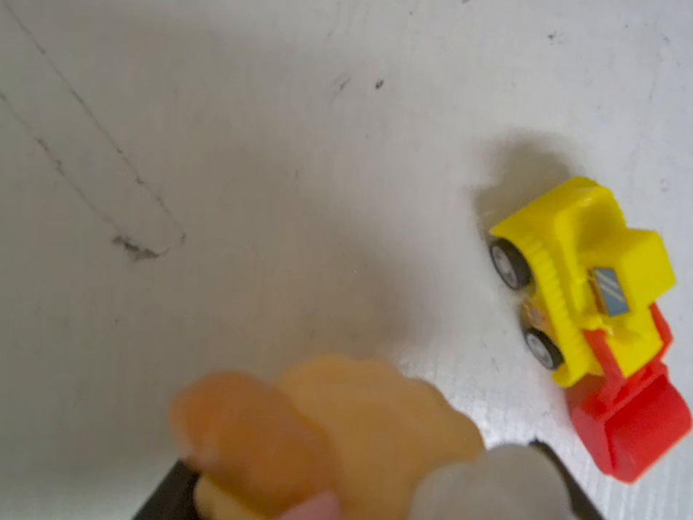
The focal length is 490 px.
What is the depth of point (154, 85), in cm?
10.9
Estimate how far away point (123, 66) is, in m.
0.11
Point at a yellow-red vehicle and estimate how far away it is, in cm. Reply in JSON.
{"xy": [589, 273], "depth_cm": 10.9}
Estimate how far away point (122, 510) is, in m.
0.11
